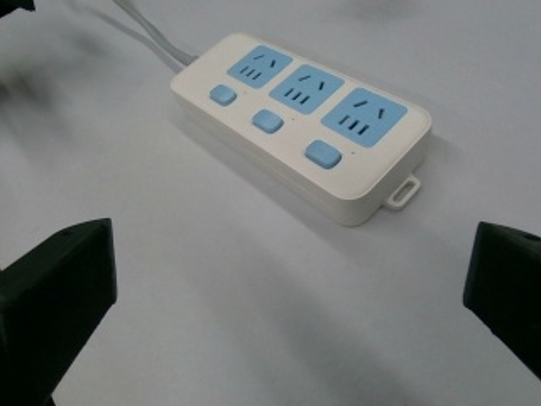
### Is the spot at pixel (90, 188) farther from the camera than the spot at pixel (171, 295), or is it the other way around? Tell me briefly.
That would be the spot at pixel (90, 188).

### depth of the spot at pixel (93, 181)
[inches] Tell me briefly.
The camera is 10.3 inches from the spot at pixel (93, 181).

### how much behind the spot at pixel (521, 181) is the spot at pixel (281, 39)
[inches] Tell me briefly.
About 4.3 inches further away.

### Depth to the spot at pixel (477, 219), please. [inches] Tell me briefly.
Roughly 7.4 inches.

